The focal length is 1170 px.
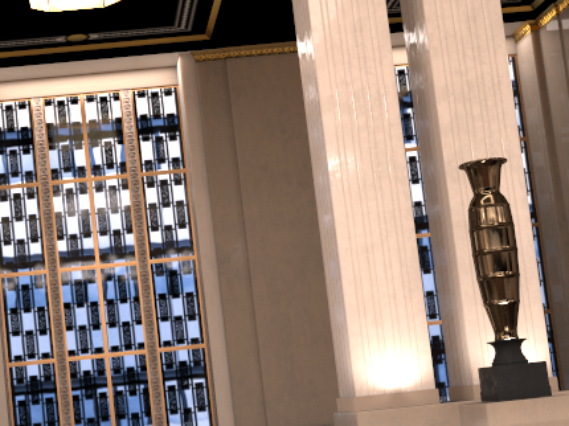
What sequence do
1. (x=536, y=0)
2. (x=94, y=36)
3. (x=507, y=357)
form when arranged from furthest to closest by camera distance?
(x=536, y=0) → (x=94, y=36) → (x=507, y=357)

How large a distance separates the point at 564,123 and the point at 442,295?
292 inches

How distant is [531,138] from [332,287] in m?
8.70

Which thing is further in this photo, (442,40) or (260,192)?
(260,192)

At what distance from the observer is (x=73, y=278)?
17203 millimetres

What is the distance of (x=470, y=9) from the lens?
10901 millimetres

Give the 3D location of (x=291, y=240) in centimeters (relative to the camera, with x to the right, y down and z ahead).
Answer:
(10, 40, 1715)

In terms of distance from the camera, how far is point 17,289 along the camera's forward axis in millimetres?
17055

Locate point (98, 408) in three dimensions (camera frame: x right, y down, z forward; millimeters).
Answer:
(-2734, 2884, 16931)

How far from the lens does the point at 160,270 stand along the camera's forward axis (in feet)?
57.2

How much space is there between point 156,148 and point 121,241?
1.53 m

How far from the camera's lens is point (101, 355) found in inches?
671

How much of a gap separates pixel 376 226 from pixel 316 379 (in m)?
6.83

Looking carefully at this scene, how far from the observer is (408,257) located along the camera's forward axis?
10.4m

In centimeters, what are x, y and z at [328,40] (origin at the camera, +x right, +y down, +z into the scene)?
(38, -153, 1065)

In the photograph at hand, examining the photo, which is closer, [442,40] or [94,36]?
[442,40]

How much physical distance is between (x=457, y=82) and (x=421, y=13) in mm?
724

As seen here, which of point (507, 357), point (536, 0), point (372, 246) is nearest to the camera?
point (507, 357)

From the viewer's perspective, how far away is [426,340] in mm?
10313

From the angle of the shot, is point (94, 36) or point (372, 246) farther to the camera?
point (94, 36)

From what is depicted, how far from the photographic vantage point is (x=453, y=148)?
10650mm

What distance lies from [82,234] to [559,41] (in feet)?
24.5

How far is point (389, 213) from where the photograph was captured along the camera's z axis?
10.5m
